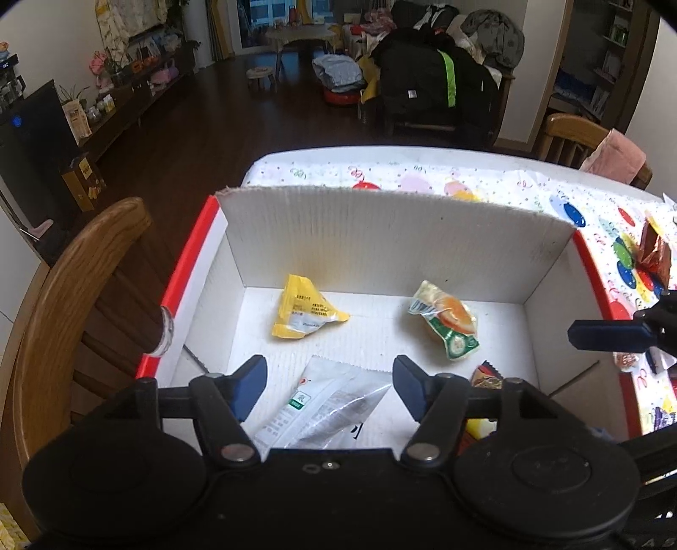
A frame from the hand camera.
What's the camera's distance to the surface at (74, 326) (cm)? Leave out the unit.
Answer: 27.7
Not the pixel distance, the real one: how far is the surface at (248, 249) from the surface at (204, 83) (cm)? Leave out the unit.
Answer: 357.1
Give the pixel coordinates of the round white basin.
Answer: no round white basin visible
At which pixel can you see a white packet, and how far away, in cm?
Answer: (322, 404), 18.5 centimeters
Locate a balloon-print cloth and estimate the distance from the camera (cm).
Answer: (466, 182), 38.1 centimeters
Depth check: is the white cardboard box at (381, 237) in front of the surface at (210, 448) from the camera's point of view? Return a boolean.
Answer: false
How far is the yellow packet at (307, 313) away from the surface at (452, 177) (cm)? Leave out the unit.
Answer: 29.2
